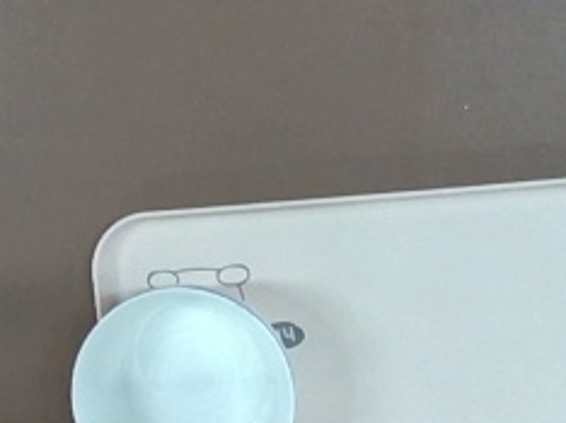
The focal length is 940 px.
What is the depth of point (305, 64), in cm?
52.2
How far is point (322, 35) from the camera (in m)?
0.518
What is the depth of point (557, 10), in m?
0.506
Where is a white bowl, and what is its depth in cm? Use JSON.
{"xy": [185, 387], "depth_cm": 54.1}
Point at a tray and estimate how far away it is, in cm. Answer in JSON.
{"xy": [458, 325], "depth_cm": 53.8}
